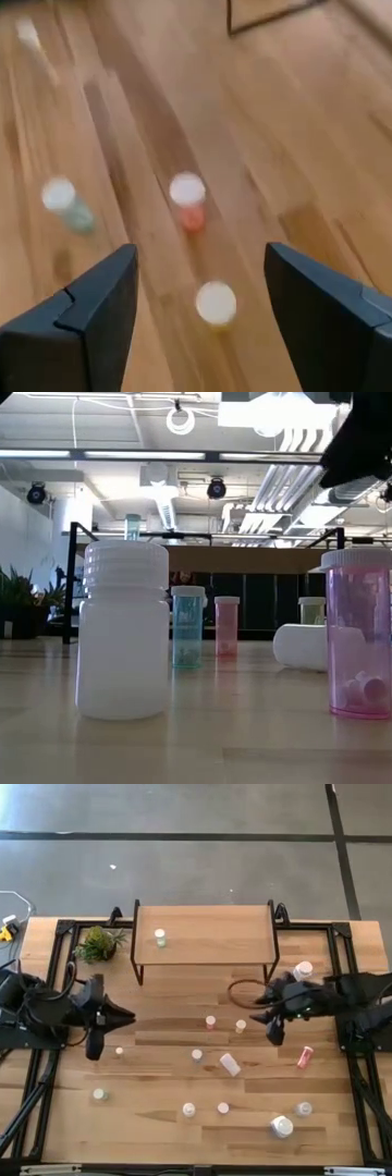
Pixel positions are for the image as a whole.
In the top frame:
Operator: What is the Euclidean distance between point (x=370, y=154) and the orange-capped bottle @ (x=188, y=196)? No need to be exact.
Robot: 19 cm
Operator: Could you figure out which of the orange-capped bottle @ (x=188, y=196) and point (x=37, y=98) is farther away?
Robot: point (x=37, y=98)
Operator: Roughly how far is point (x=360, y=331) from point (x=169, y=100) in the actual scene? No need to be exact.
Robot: 37 cm
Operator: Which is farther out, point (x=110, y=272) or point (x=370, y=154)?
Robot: point (x=370, y=154)
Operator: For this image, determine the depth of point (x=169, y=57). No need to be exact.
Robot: 43 cm
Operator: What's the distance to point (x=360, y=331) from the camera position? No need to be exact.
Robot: 6 cm
